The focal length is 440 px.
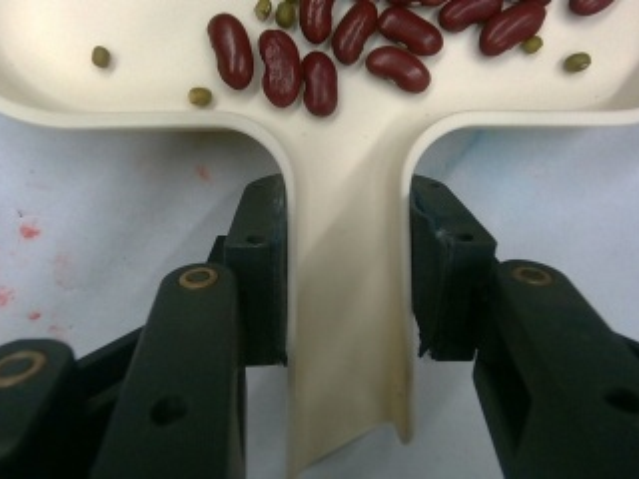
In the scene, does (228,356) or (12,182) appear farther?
(12,182)

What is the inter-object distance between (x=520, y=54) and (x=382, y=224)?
5.1 cm

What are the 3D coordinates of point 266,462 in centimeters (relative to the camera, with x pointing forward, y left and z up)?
(11.4, 1.4, -5.9)

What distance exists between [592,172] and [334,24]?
0.07 metres

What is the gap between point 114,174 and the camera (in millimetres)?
107

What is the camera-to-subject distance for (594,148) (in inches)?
4.33

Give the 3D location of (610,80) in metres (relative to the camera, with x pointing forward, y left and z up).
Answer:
(0.101, -0.068, 0.037)

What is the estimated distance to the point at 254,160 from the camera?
0.10m

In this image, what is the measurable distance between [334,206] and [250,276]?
3.6 cm

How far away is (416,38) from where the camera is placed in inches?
3.73

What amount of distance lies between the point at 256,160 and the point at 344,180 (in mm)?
21

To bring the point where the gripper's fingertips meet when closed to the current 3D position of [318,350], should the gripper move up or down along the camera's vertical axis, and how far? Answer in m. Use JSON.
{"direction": "down", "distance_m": 0.030}

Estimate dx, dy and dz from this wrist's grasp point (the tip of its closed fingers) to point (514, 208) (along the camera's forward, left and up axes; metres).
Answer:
(0.003, -0.045, 0.003)

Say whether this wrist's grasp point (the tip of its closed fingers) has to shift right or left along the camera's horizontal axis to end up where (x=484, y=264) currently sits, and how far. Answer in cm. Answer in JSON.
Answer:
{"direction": "right", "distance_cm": 2.2}

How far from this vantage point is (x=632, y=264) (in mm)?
112

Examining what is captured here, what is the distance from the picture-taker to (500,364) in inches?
2.49

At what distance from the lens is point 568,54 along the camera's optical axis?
10.0 centimetres

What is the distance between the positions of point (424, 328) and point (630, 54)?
0.08 m

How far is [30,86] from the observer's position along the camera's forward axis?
95 millimetres

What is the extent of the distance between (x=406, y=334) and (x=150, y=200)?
0.227ft

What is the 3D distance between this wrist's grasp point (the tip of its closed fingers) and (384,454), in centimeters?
6.1

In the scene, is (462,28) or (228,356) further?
(462,28)

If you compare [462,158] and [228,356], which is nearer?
[228,356]

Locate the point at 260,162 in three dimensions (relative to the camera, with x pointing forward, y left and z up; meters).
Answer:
(0.101, 0.014, 0.018)

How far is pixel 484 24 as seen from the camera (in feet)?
0.32
